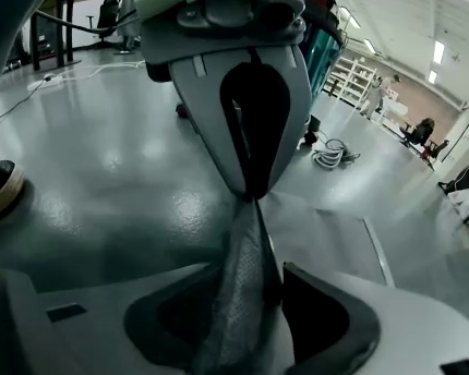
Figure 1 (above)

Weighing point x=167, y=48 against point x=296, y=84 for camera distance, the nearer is point x=167, y=48.
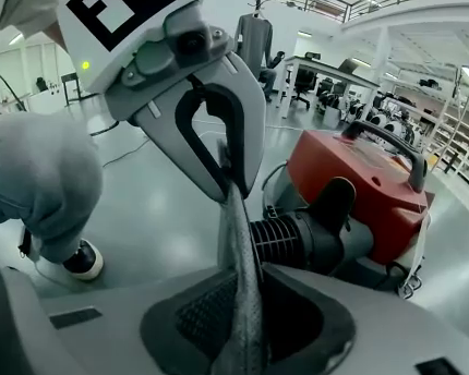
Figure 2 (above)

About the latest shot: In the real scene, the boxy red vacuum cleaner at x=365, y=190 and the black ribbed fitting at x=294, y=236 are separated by 7.8 cm, point to point.
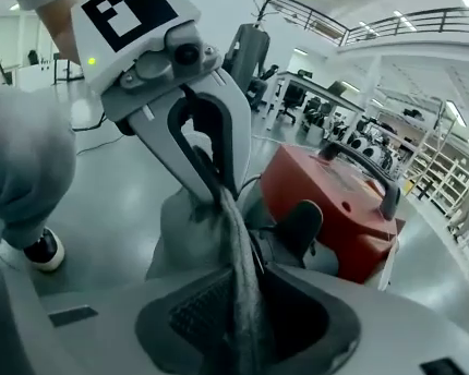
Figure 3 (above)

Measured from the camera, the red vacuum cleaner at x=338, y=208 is 12.5 cm away.
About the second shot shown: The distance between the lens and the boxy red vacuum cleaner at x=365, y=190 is 12.0 cm.
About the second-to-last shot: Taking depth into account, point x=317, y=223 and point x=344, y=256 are 4.2 cm apart.
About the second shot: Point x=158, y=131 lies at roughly 11.4 cm from the camera.
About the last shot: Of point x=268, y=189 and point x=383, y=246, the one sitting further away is point x=268, y=189.
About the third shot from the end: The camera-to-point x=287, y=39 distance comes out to 8.6 cm.
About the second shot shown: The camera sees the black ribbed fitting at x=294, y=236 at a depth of 12.3 cm.
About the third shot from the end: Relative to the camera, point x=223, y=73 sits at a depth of 8.7 cm.
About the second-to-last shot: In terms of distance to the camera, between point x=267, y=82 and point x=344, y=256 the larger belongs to point x=267, y=82.
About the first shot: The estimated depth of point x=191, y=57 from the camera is 8.0 cm.
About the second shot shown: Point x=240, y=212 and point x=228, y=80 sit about 9.9 cm from each other.
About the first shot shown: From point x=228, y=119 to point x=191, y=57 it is 4.4 cm.
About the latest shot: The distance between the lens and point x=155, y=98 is 11.5 cm.
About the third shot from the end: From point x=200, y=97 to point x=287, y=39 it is 7.4 cm.
